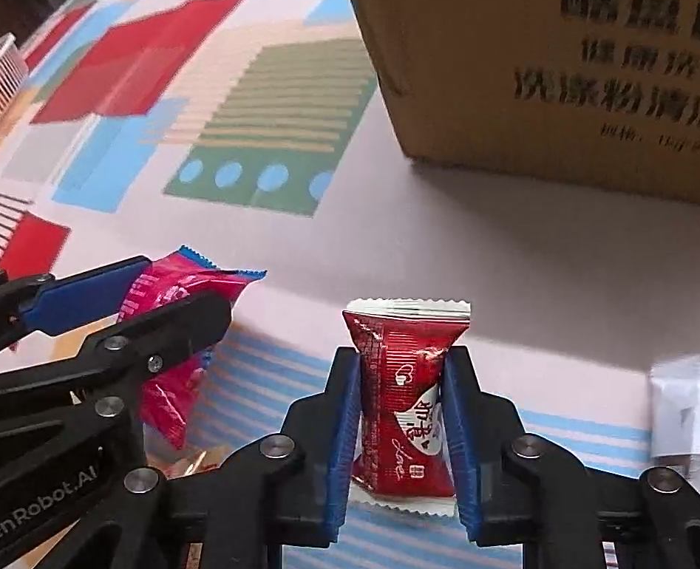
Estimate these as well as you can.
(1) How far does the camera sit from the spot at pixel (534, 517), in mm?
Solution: ~63 millimetres
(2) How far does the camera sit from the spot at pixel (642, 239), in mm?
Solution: ~147 millimetres
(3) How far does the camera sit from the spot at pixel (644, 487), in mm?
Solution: ~63 millimetres
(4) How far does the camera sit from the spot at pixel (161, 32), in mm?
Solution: ~377 millimetres
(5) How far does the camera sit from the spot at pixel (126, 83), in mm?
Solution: ~346 millimetres
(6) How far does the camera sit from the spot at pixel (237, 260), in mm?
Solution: ~207 millimetres
